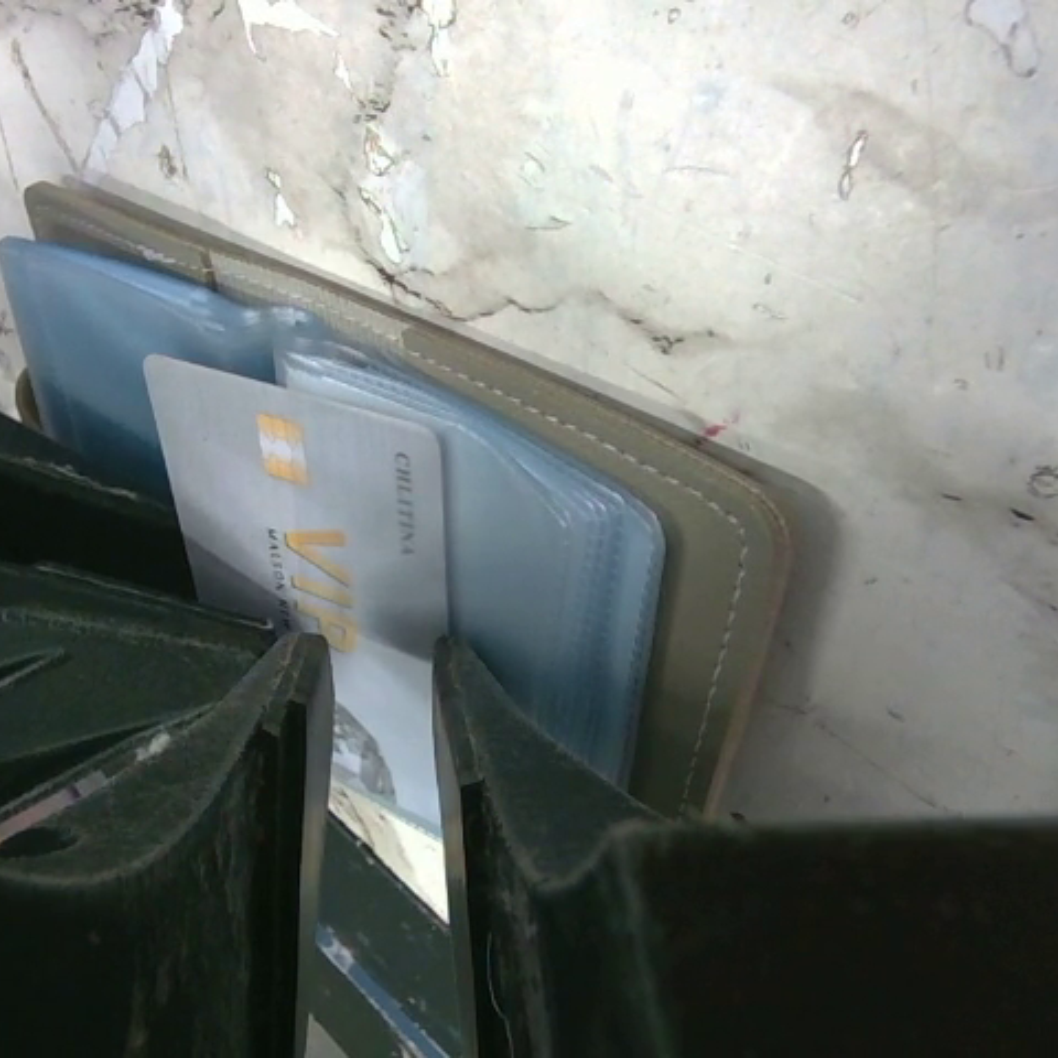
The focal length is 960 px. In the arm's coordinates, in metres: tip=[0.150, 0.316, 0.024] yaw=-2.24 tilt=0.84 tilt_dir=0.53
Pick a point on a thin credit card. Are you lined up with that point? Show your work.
Thin credit card: pixel (303, 474)
Going straight down, the gripper lands at: (400, 643)
Offset right in the picture: about -0.018 m
Offset up in the picture: about 0.026 m
Picture right, in the arm's axes = (cos(yaw), sin(yaw)) = (cos(-2.24), sin(-2.24)) = (-0.620, -0.784)
Picture up, in the arm's axes = (-sin(yaw), cos(yaw)) = (0.784, -0.620)
Move = offset right * picture right + offset up * picture up = -0.018 * (-0.620, -0.784) + 0.026 * (0.784, -0.620) = (0.032, -0.002) m
Goal = tip + move = (0.150, 0.316) + (0.032, -0.002) = (0.182, 0.314) m
Length of the move = sqrt(0.032^2 + (-0.002)^2) = 0.032 m
Lined up (within 0.02 m)? 0.032 >= 0.02, so no
